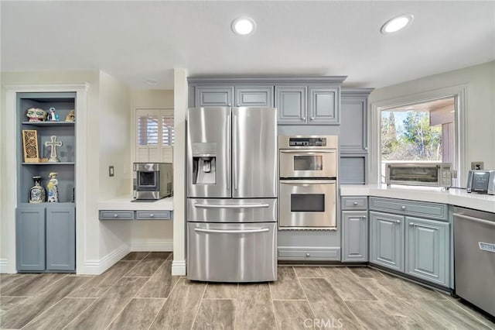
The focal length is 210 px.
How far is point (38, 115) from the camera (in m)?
2.645
